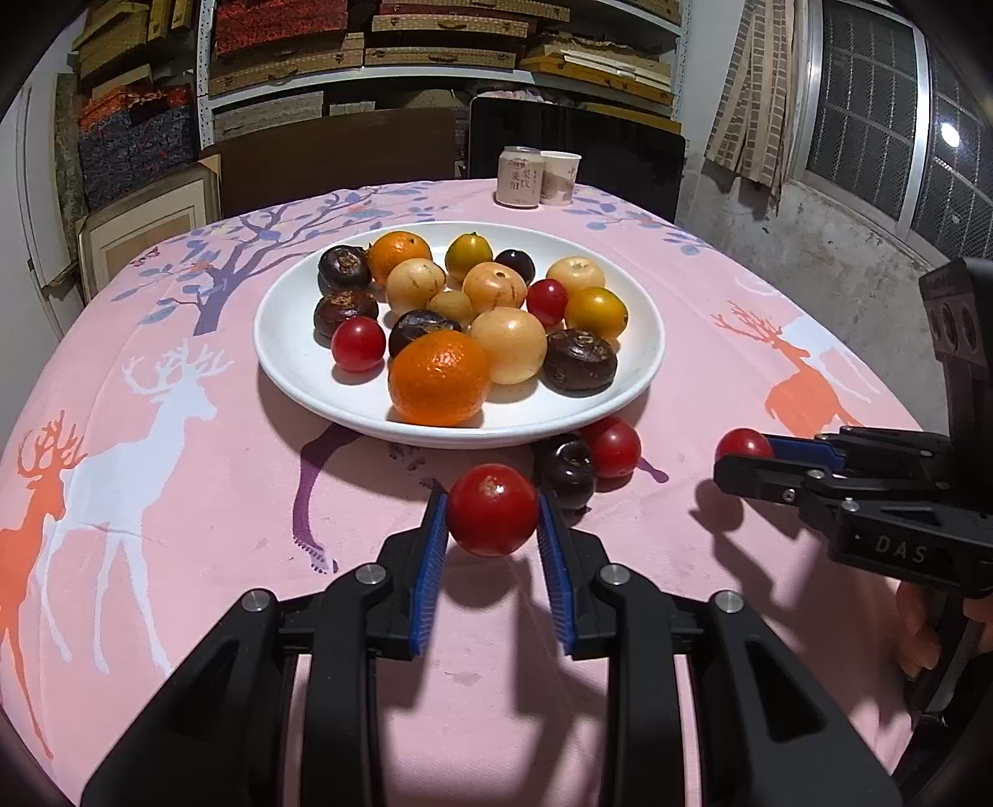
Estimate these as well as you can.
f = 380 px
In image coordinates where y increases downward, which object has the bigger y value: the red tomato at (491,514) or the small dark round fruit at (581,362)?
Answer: the red tomato
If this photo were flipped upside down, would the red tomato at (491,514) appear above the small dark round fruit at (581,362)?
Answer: yes
